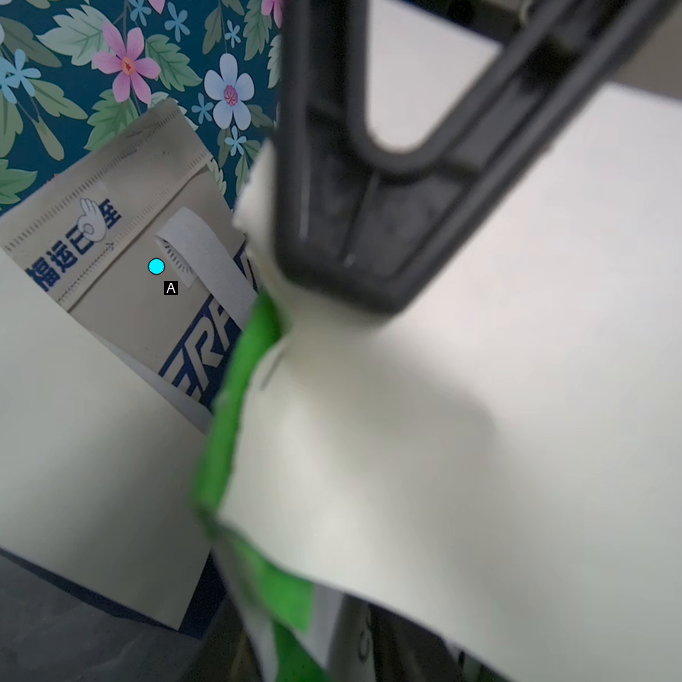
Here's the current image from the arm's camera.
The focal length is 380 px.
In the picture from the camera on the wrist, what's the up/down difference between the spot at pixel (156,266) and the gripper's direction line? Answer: up by 3.0cm
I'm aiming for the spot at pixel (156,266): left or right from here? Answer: left
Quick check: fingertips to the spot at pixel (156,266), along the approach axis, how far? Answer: 13.9cm
